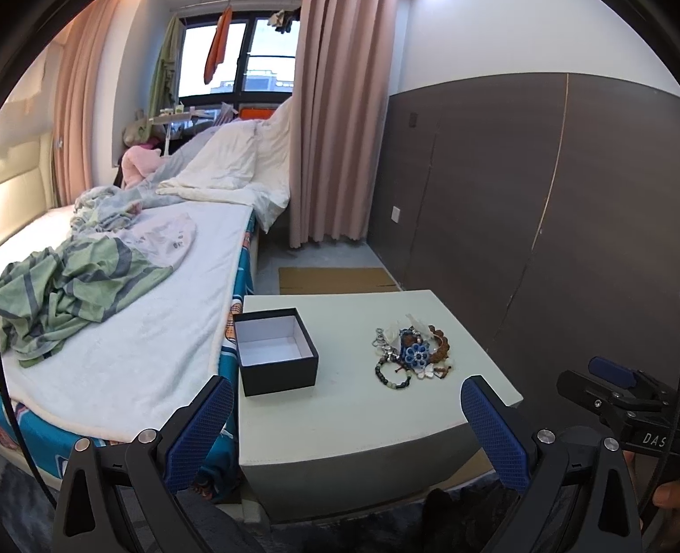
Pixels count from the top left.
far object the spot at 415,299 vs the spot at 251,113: the spot at 251,113
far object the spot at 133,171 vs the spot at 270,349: the spot at 133,171
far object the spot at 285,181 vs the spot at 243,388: the spot at 285,181
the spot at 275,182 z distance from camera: 1.62 m
